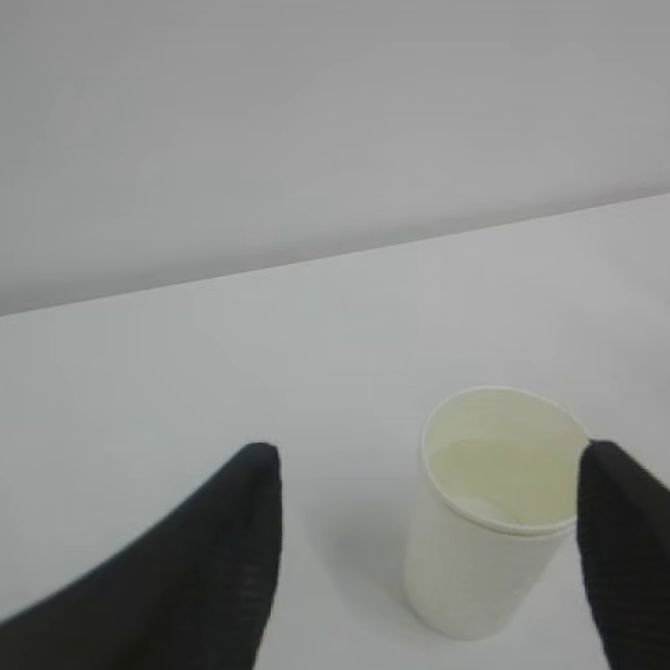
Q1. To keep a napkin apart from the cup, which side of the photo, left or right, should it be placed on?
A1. Left

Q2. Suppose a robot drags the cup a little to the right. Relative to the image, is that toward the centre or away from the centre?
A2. Away from the centre

